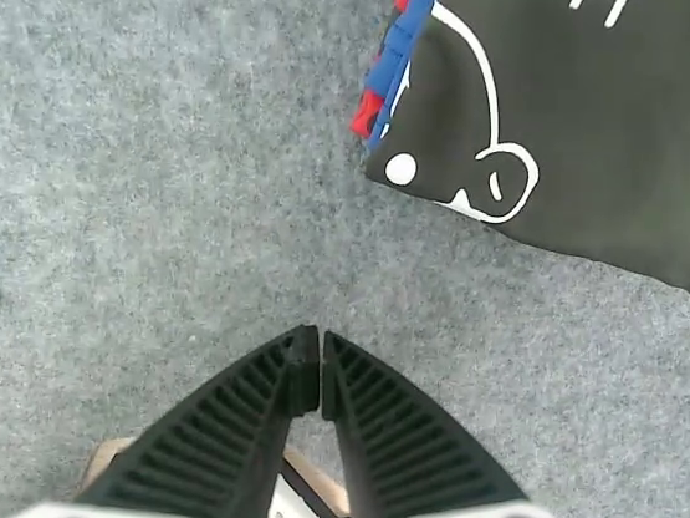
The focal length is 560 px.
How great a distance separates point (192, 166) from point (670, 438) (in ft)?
0.851

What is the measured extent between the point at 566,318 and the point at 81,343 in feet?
0.705

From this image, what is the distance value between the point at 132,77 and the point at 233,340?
11.5 cm

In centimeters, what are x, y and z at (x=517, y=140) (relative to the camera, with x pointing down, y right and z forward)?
(-3.9, 5.7, 18.4)

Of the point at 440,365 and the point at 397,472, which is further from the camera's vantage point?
the point at 440,365

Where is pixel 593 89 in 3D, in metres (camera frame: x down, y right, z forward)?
(-0.055, 0.080, 0.179)

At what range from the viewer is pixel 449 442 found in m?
0.095

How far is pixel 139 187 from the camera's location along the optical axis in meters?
0.231

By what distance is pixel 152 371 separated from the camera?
249 millimetres

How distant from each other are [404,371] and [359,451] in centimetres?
16.5

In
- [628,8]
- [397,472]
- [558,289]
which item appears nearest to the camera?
[397,472]

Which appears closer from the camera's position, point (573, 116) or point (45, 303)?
point (573, 116)

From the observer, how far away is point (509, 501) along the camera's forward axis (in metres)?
0.082

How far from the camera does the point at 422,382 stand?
25.8 cm

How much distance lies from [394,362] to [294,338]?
13.2 centimetres

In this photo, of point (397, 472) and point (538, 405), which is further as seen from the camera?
point (538, 405)

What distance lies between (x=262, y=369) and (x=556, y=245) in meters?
0.124

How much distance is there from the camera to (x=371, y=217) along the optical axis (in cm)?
23.9

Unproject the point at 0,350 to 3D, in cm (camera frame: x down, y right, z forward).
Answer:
(3.9, -14.7, 24.3)

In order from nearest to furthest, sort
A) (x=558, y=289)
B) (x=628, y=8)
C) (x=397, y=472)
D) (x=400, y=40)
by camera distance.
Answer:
1. (x=397, y=472)
2. (x=628, y=8)
3. (x=400, y=40)
4. (x=558, y=289)

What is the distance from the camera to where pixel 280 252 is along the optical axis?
24.0 cm

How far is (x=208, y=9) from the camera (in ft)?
0.711

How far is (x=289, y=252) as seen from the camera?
0.241 meters
